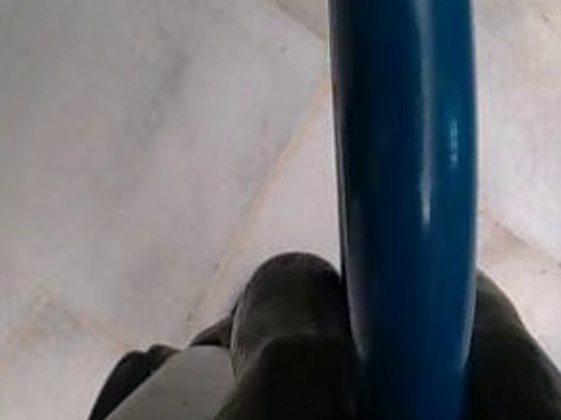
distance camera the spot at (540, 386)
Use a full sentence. The camera depth at the spot at (540, 386) is 6.8cm.
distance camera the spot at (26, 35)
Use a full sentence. The camera depth at the spot at (26, 35) is 56.5cm.
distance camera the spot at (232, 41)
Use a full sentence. The camera depth at the spot at (232, 41) is 57.2cm.
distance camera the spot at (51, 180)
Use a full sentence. The camera depth at the spot at (51, 180) is 56.9cm.
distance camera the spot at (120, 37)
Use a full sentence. The camera depth at the spot at (120, 37) is 56.9cm.
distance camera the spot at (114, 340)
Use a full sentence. The camera depth at the spot at (114, 340) is 57.2cm.
